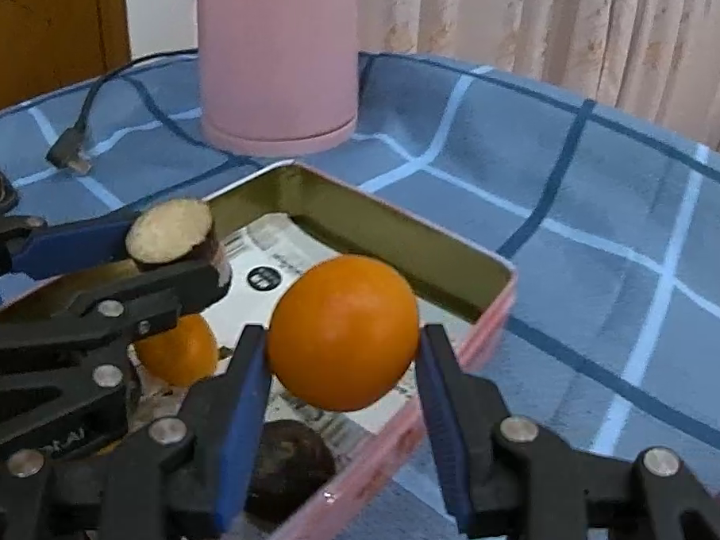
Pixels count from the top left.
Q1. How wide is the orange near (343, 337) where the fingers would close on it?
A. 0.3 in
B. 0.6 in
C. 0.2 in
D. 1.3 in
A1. D

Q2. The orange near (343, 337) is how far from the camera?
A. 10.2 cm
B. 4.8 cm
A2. A

